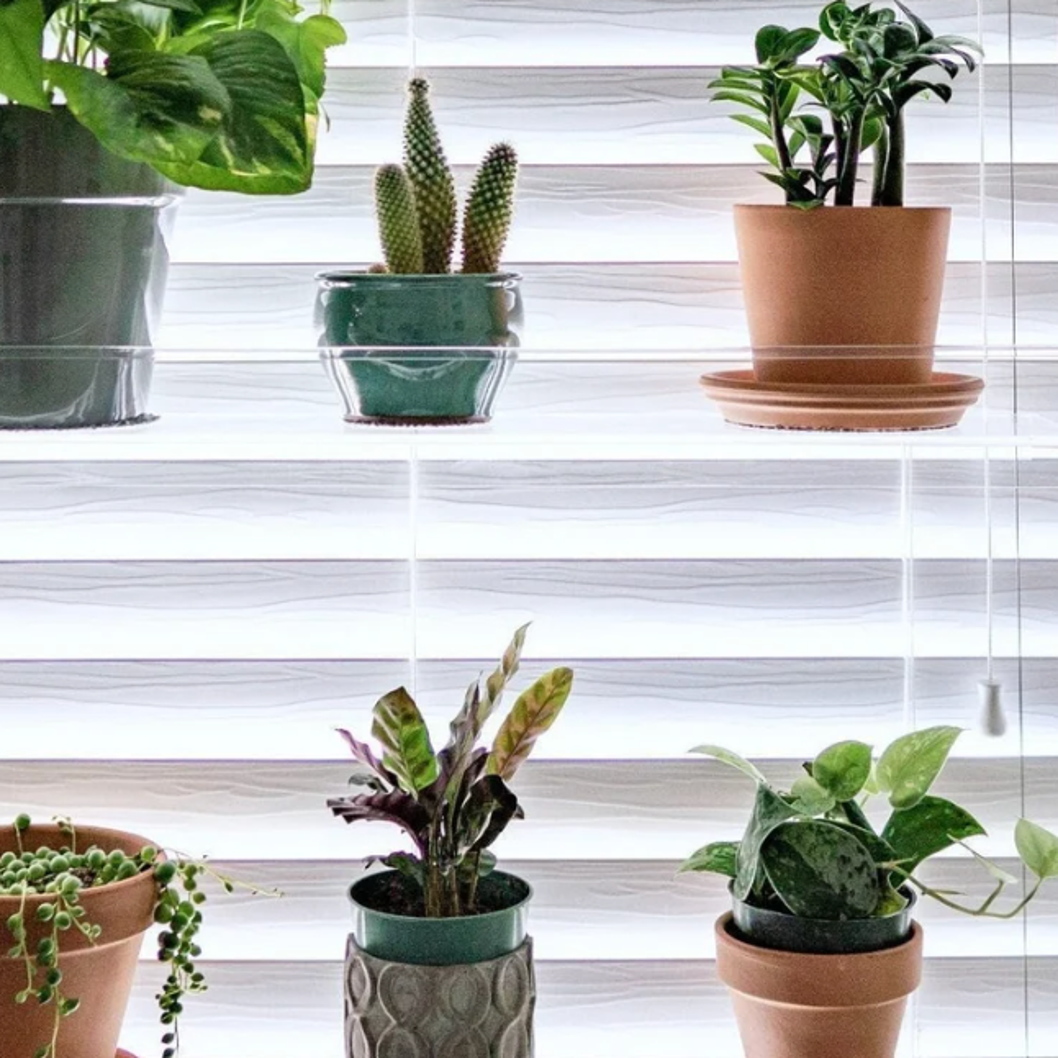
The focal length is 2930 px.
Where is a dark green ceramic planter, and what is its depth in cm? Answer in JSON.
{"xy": [31, 274], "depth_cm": 126.0}
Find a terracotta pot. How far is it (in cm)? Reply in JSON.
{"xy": [5, 981], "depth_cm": 126.6}
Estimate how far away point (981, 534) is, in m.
1.442
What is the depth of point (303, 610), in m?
1.446
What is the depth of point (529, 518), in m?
1.451
